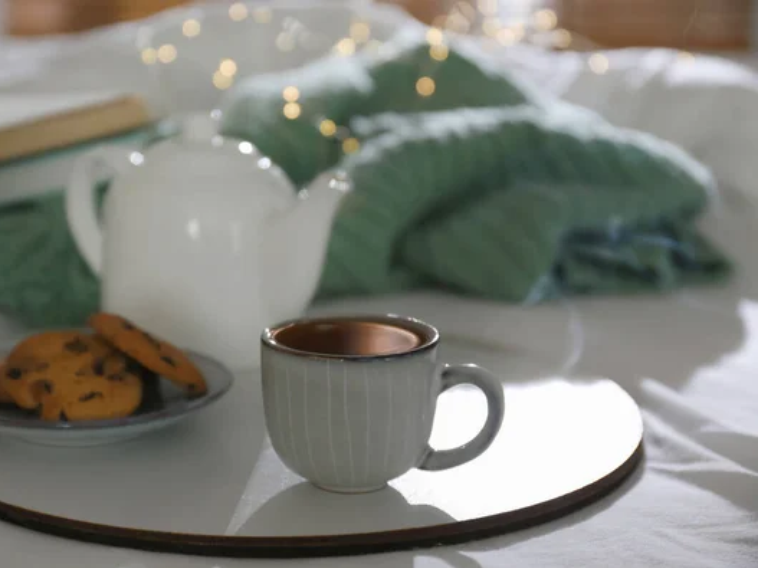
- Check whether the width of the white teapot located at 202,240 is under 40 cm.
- yes
